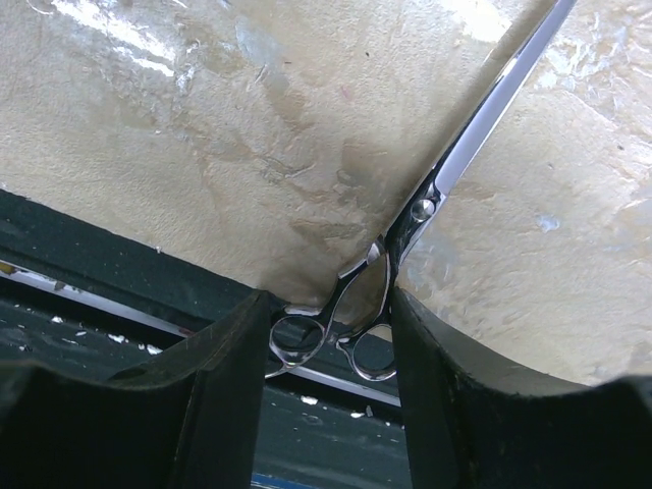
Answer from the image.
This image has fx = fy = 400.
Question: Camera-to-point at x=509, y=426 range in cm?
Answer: About 5.1 centimeters.

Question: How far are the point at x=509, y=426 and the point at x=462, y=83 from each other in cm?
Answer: About 9.4 centimeters.

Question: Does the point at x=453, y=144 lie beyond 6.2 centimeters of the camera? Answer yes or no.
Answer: Yes.

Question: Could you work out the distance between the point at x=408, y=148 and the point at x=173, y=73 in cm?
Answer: About 6.9 centimeters.

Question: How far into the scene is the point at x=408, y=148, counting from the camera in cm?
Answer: About 12.1 centimeters.

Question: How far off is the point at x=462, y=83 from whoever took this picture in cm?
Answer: About 11.2 centimeters.

